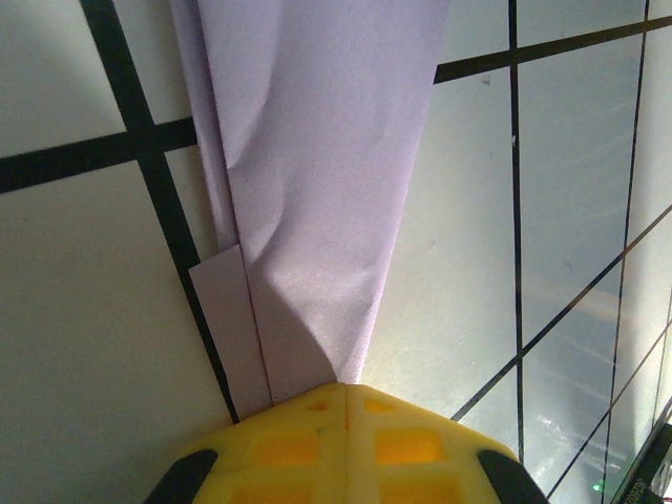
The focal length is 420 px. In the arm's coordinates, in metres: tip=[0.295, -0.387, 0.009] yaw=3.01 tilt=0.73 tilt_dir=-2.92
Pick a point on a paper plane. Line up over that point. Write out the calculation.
Paper plane: pixel (316, 189)
Going straight down, the gripper lands at: (335, 402)
Error right in the picture ≈ -0.007 m
Error up in the picture ≈ 0.048 m
Picture right, in the arm's axes = (cos(yaw), sin(yaw)) = (cos(3.01), sin(3.01)) = (-0.991, 0.131)
Picture up, in the arm's axes = (-sin(yaw), cos(yaw)) = (-0.131, -0.991)
Move = error right · picture right + error up · picture up = -0.007 · (-0.991, 0.131) + 0.048 · (-0.131, -0.991) = (0.001, -0.048) m
New position = tip + move = (0.295, -0.387) + (0.001, -0.048) = (0.296, -0.435) m
Distance to move = √(0.001² + (-0.048)²) = 0.048 m
Lined up before the move (within 0.02 m)? 0.048 ≥ 0.02, so no
